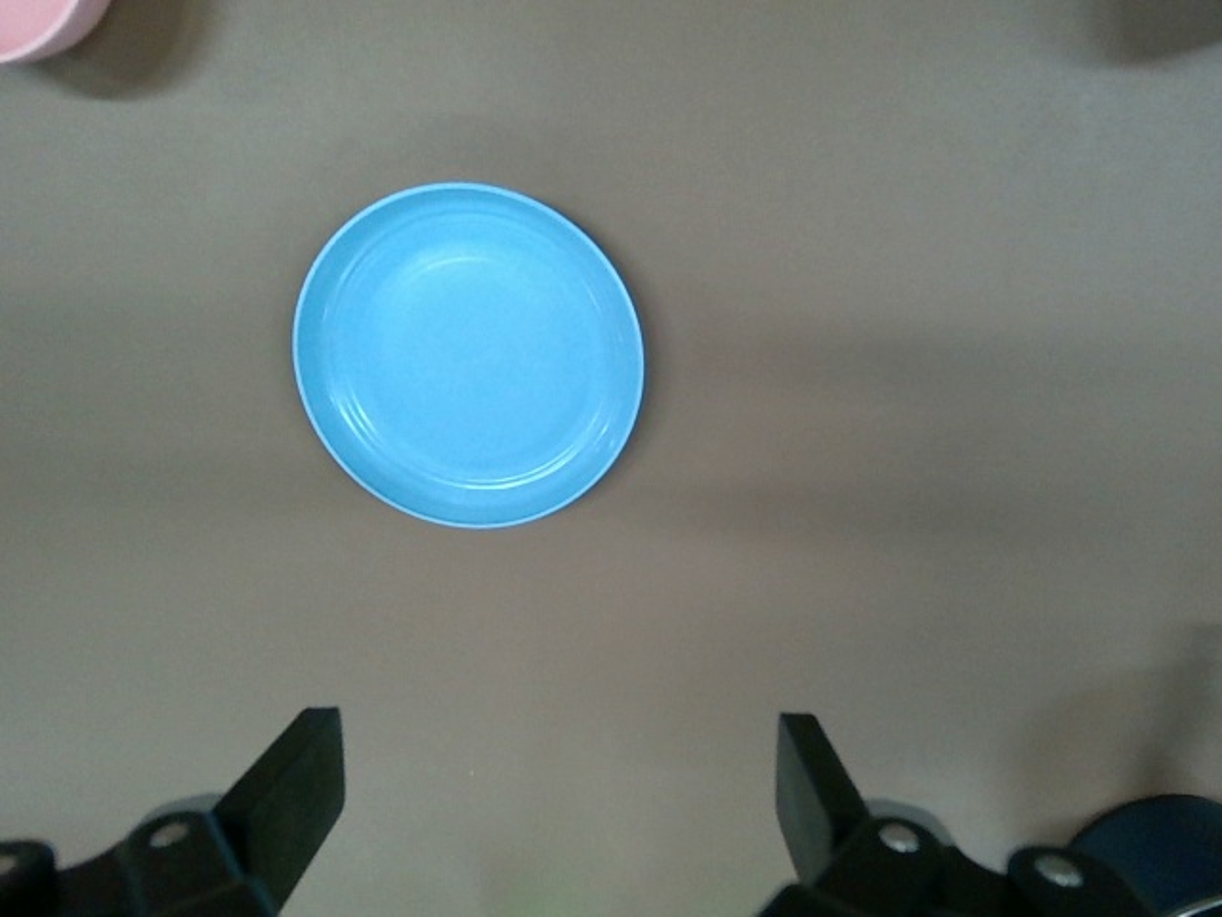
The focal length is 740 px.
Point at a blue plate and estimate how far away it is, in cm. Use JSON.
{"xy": [468, 354], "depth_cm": 43.5}
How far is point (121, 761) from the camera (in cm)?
54.4
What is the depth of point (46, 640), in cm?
50.8
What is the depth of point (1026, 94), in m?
0.389
